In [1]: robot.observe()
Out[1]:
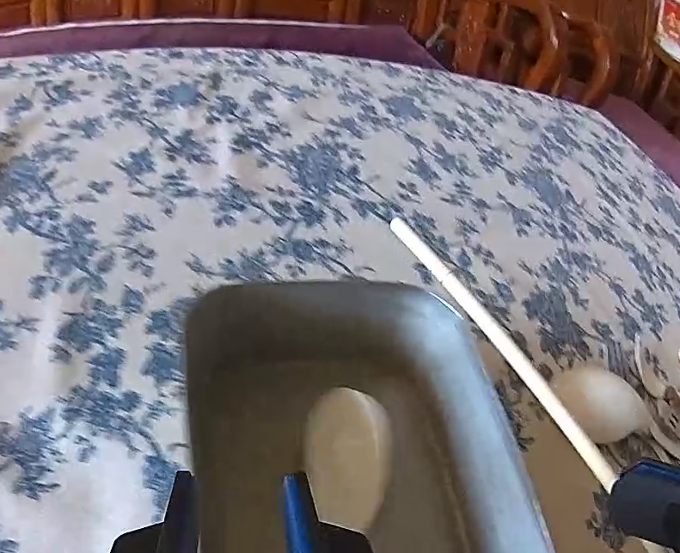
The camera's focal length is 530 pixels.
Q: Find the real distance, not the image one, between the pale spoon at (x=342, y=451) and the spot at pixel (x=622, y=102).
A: Somewhere around 60.7 inches.
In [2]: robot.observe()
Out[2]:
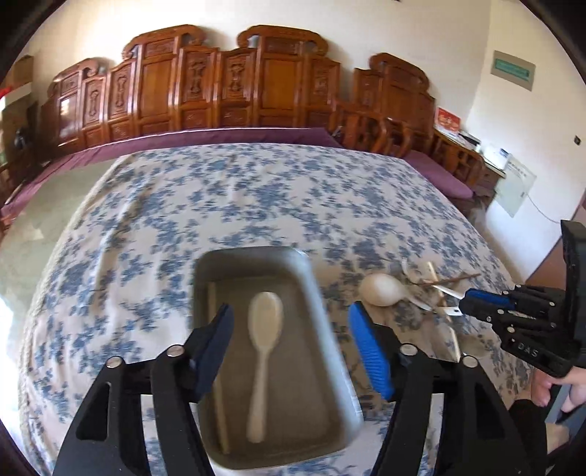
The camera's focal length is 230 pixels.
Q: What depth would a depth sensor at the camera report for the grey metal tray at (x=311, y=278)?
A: Roughly 9.1 inches from the viewpoint.
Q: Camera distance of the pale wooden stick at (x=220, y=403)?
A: The camera is 6.6 inches from the pale wooden stick at (x=220, y=403).
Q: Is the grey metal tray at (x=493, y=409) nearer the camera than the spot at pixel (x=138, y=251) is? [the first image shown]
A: Yes.
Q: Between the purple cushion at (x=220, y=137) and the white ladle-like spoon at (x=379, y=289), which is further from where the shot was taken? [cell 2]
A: The purple cushion, it's more distant.
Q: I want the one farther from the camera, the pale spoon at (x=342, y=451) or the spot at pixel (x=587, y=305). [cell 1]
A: The spot at pixel (x=587, y=305), by depth.
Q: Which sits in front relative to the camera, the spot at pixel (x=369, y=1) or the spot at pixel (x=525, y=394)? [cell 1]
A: the spot at pixel (x=525, y=394)
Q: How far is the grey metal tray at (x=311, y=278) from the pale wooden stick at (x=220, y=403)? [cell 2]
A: About 6.2 inches.
